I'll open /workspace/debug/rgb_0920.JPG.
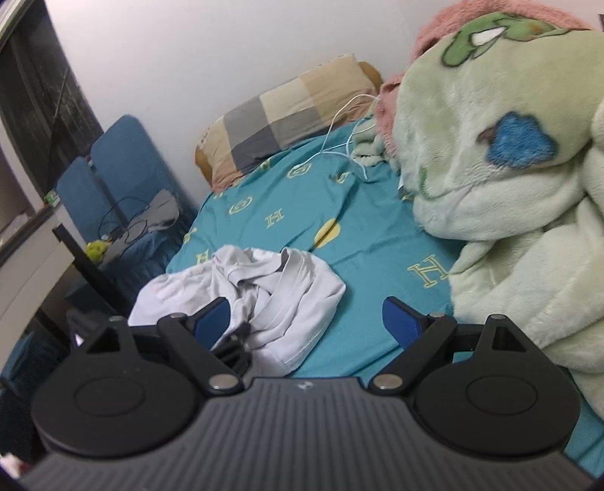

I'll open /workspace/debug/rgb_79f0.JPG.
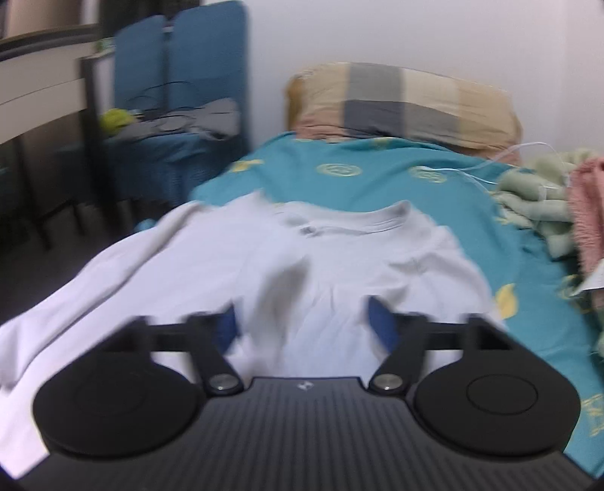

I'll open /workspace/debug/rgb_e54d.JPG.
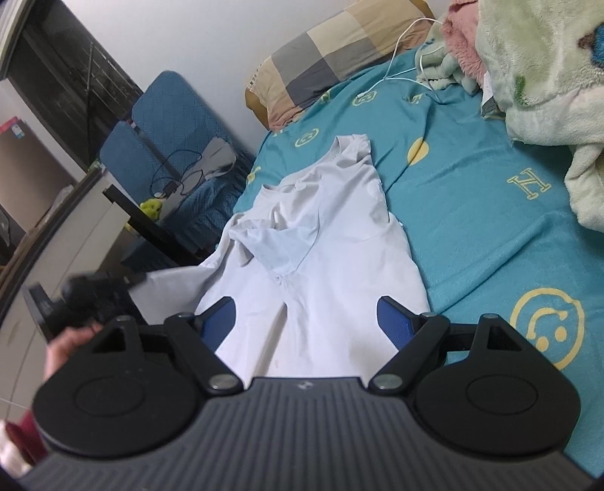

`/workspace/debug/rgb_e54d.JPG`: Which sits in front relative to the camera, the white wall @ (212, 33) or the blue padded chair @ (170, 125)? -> The white wall is nearer.
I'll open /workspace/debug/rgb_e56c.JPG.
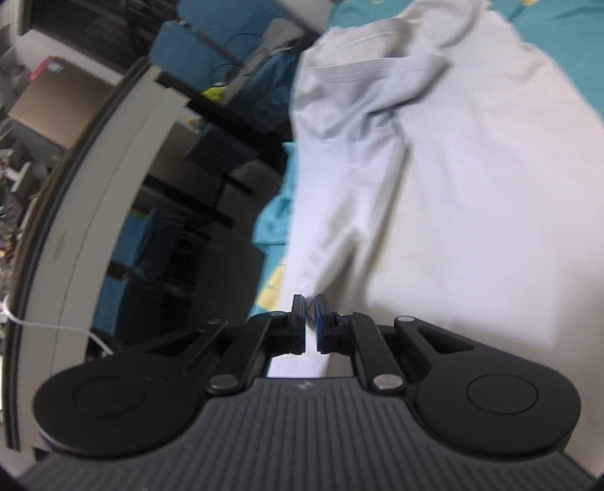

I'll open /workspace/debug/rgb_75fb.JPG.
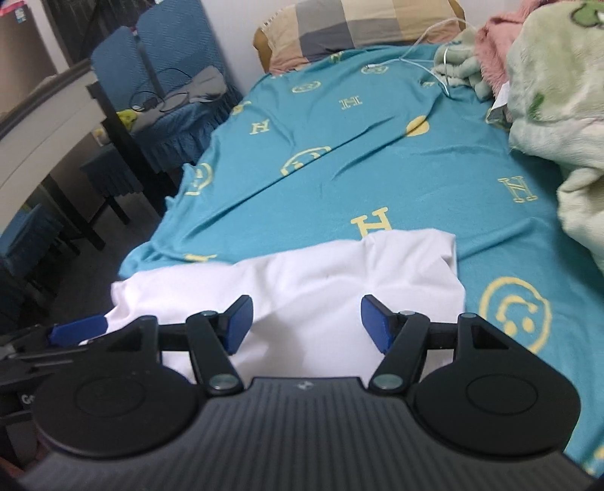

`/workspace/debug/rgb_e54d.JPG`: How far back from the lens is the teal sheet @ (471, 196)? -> Roughly 28.7 cm from the viewpoint.
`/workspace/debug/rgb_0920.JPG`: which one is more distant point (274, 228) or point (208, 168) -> Point (208, 168) is the farther one.
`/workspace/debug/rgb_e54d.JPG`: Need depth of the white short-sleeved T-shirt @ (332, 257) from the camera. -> Depth: 32.3 cm.
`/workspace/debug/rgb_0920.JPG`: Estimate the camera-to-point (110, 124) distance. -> Maybe 110.3 cm.
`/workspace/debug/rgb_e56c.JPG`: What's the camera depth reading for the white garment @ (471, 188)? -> Roughly 16.7 cm from the viewpoint.
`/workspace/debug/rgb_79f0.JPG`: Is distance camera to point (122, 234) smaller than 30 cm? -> no
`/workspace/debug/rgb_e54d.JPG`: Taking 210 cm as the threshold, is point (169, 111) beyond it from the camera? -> no
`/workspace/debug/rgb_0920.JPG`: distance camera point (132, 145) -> Roughly 114.0 cm from the viewpoint.
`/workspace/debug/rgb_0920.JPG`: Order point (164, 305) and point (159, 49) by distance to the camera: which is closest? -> Point (164, 305) is closer.
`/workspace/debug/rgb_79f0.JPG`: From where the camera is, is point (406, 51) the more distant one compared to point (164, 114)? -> no
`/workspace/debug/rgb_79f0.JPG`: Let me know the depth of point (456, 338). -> Depth: 7.7 cm.
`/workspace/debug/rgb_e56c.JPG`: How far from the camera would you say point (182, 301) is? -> I'd estimate 166.7 cm.
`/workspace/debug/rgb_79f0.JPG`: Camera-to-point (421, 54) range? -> It's 80.0 cm away.
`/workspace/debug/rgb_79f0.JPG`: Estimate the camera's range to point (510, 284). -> It's roughly 26.4 cm from the lens.
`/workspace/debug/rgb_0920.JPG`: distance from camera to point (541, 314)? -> Maybe 13.1 cm.
